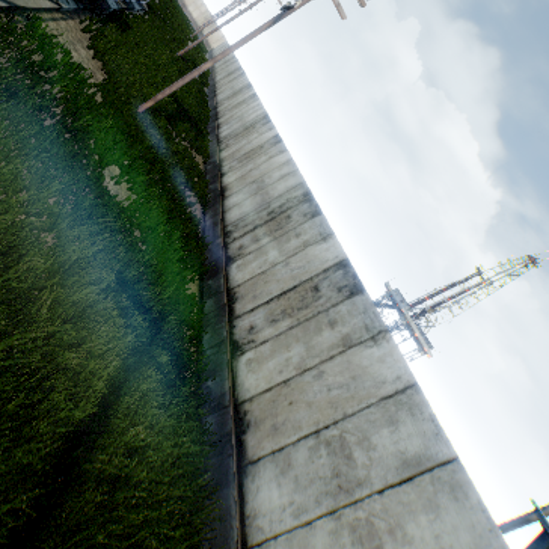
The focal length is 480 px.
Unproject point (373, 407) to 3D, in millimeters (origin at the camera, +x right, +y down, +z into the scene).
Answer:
(1339, 1812, 7466)

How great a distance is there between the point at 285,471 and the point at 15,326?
4240mm

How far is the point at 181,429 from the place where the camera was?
7.94m

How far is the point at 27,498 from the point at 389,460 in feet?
14.1

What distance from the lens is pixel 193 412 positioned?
8443 millimetres

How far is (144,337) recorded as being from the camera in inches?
313

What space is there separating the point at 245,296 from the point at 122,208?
136 inches

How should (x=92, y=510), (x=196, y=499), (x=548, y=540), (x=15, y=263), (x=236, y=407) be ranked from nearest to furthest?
(x=92, y=510) → (x=15, y=263) → (x=196, y=499) → (x=236, y=407) → (x=548, y=540)

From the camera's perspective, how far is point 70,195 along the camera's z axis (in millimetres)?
8129

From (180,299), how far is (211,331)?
1.00 metres

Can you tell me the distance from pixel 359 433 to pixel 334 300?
2.95m

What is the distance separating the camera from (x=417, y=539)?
19.6 feet

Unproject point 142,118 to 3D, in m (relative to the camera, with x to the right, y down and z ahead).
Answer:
(-4.46, -5.26, 15.22)

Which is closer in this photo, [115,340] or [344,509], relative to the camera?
[344,509]

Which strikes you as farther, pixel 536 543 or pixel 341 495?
pixel 536 543

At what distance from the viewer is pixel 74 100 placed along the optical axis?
1030 centimetres

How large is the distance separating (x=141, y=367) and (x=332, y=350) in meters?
3.28

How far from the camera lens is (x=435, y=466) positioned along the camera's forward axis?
253 inches

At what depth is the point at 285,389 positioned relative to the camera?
337 inches

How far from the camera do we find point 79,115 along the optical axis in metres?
10.2

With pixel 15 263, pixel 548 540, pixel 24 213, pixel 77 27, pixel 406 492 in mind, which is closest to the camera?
pixel 15 263

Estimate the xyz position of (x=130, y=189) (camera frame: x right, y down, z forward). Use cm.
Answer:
(-353, -209, 1125)

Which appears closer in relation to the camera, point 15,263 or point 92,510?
point 92,510
